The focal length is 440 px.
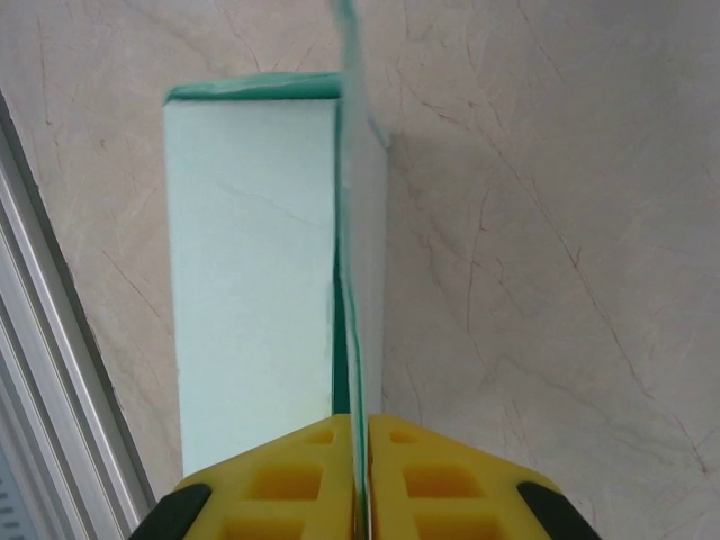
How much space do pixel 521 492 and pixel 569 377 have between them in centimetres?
14.0

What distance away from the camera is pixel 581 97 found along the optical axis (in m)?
0.17

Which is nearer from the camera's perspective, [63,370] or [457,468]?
[457,468]

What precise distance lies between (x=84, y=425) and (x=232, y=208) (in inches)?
9.21

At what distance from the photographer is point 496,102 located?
0.17m

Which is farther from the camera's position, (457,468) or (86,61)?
(86,61)

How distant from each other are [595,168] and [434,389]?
114 mm

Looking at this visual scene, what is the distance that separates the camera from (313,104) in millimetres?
87

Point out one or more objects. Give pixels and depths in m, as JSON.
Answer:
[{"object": "box", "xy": [253, 259], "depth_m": 0.099}]

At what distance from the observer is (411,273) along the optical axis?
7.67 inches

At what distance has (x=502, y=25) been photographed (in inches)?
6.61

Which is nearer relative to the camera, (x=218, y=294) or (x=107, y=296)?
(x=218, y=294)

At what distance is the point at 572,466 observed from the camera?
189 mm

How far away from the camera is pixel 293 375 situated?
0.341 ft

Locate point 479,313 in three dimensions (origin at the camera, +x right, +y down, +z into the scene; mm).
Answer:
(54, 18, 189)

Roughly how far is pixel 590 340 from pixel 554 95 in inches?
3.85

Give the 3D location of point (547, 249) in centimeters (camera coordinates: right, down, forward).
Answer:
(7.7, -0.9, 17.7)

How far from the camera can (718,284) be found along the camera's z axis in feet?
0.53
